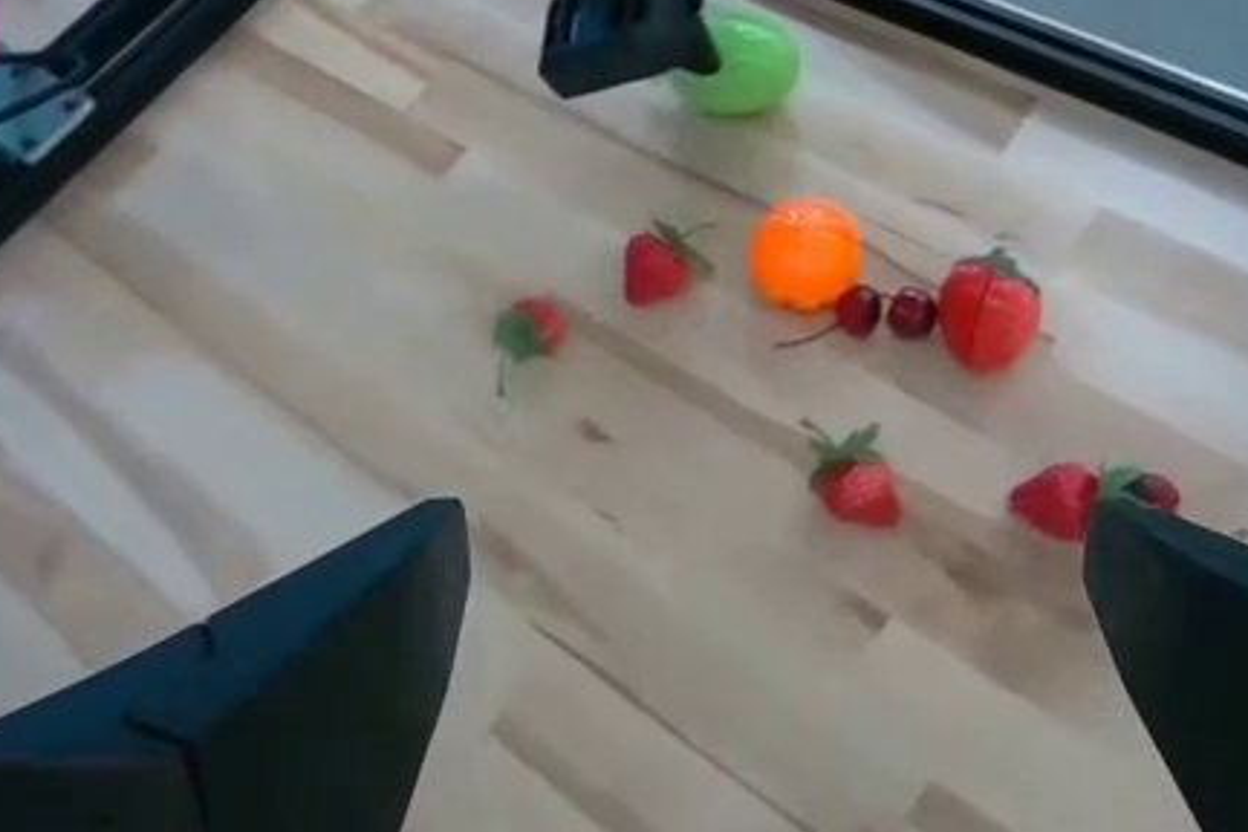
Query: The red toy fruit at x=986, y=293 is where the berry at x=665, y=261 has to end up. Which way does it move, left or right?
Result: right
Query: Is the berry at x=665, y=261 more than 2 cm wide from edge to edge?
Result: yes
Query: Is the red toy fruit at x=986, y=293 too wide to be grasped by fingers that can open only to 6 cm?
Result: no
